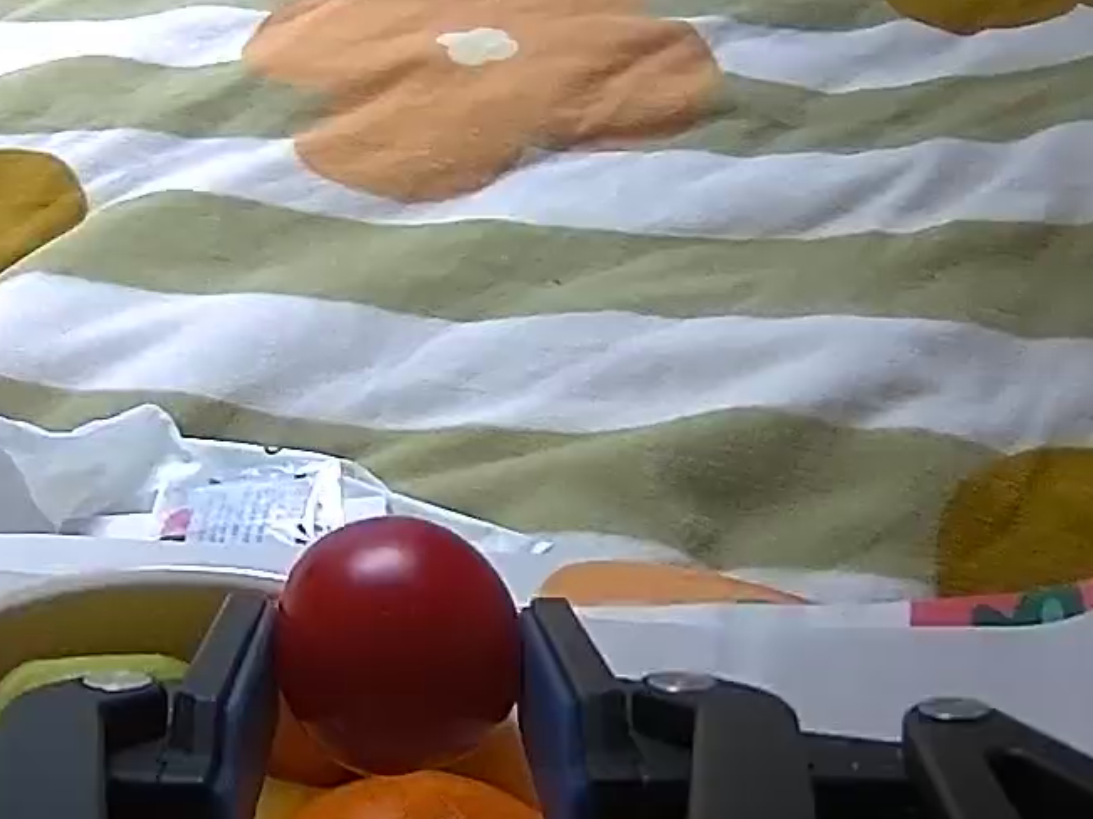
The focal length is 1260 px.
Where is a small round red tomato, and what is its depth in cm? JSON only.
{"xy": [393, 620], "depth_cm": 13.0}
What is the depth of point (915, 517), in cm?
48.9
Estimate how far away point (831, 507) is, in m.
0.50
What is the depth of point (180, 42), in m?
0.81
